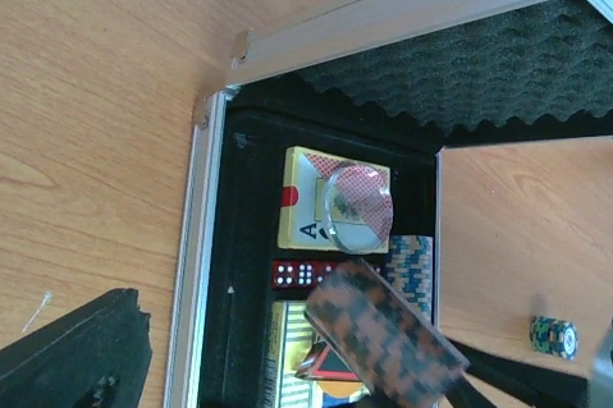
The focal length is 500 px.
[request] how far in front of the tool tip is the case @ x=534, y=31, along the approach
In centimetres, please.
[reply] 14.4 centimetres
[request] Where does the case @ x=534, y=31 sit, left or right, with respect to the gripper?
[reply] right
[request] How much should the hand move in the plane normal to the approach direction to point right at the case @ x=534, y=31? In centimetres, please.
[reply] right 6.6 centimetres, up 2.3 centimetres
